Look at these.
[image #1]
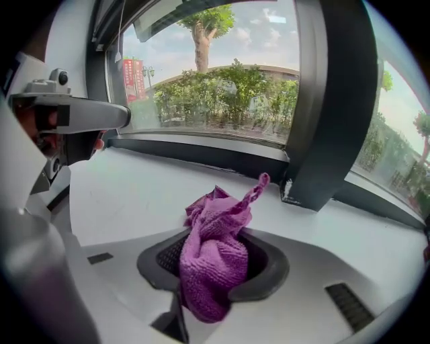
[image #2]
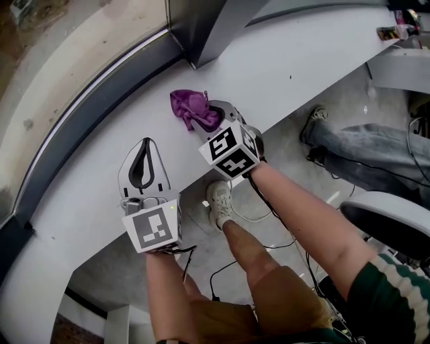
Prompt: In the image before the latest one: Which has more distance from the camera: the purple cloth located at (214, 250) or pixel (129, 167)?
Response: Pixel (129, 167).

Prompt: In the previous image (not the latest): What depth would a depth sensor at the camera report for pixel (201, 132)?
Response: 28.0 centimeters.

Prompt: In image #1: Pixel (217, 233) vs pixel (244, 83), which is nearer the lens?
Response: Pixel (217, 233).

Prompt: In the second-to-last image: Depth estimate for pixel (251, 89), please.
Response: 17.9 centimeters.

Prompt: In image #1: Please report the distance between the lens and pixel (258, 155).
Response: 16.9 centimeters.

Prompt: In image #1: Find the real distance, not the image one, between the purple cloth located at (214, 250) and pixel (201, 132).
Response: 28.4 centimeters.

